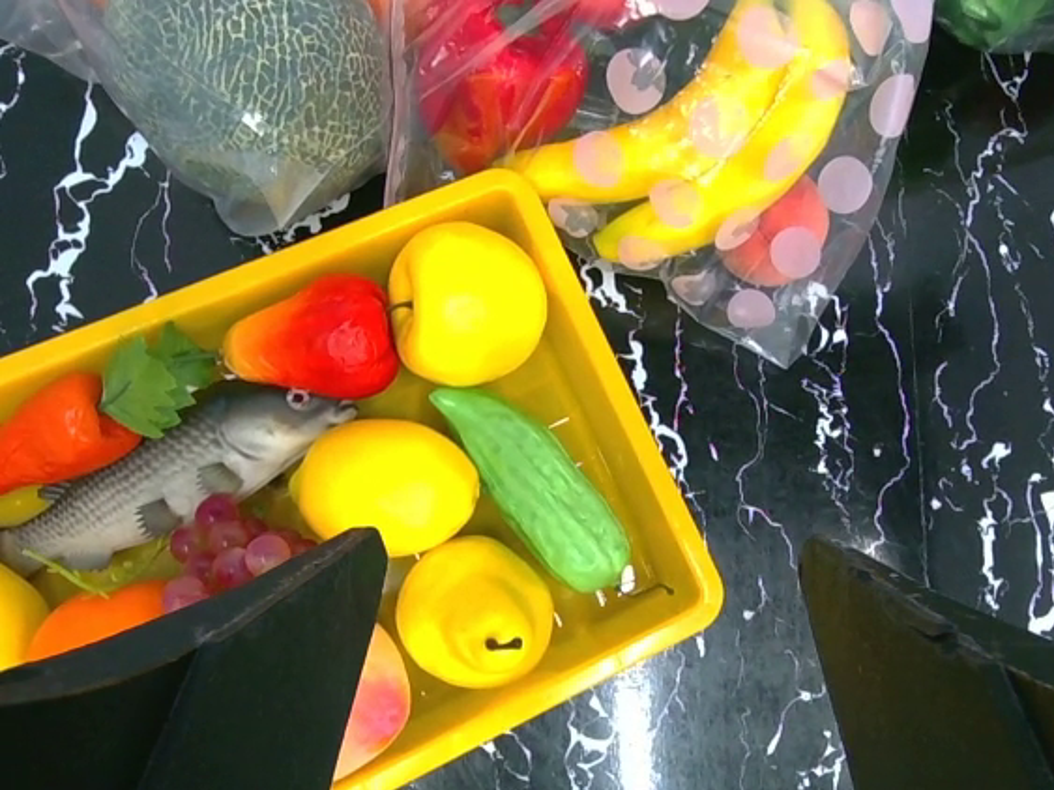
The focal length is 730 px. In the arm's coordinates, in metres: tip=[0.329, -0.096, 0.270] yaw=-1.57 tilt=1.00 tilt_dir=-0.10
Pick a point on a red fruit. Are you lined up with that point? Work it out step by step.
Red fruit: at (800, 210)
Spot straight below the gripper: (525, 549)
Error right in the image ≈ 0.130 m
Error up in the image ≈ 0.170 m
Image right, in the arm's axes = (cos(yaw), sin(yaw)) = (cos(-1.57), sin(-1.57)) = (0.001, -1.000)
Image up, in the arm's axes = (-sin(yaw), cos(yaw)) = (1.000, 0.001)
Move = error right * image right + error up * image up = 0.130 * (0.001, -1.000) + 0.170 * (1.000, 0.001) = (0.170, -0.130) m
New position = tip + move = (0.329, -0.096) + (0.170, -0.130) = (0.499, -0.226) m
Length of the move = sqrt(0.170^2 + (-0.130)^2) = 0.214 m
Lined up (within 0.02 m)? 0.214 >= 0.02, so no
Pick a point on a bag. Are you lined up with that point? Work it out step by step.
Bag: at (704, 145)
Spot straight below the gripper: (525, 549)
Error right in the image ≈ 0.070 m
Error up in the image ≈ 0.179 m
Image right, in the arm's axes = (cos(yaw), sin(yaw)) = (cos(-1.57), sin(-1.57)) = (0.001, -1.000)
Image up, in the arm's axes = (-sin(yaw), cos(yaw)) = (1.000, 0.001)
Move = error right * image right + error up * image up = 0.070 * (0.001, -1.000) + 0.179 * (1.000, 0.001) = (0.179, -0.070) m
New position = tip + move = (0.329, -0.096) + (0.179, -0.070) = (0.508, -0.166) m
Length of the move = sqrt(0.179^2 + (-0.070)^2) = 0.192 m
Lined up (within 0.02 m)? 0.192 >= 0.02, so no
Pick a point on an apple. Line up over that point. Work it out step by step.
Apple: at (380, 710)
Spot straight below the gripper: (525, 549)
Error right in the image ≈ -0.063 m
Error up in the image ≈ -0.070 m
Image right, in the arm's axes = (cos(yaw), sin(yaw)) = (cos(-1.57), sin(-1.57)) = (0.001, -1.000)
Image up, in the arm's axes = (-sin(yaw), cos(yaw)) = (1.000, 0.001)
Move = error right * image right + error up * image up = -0.063 * (0.001, -1.000) + (-0.070) * (1.000, 0.001) = (-0.070, 0.063) m
New position = tip + move = (0.329, -0.096) + (-0.070, 0.063) = (0.259, -0.033) m
Length of the move = sqrt((-0.070)^2 + 0.063^2) = 0.094 m
Lined up before moving (within 0.02 m)? 0.094 >= 0.02, so no
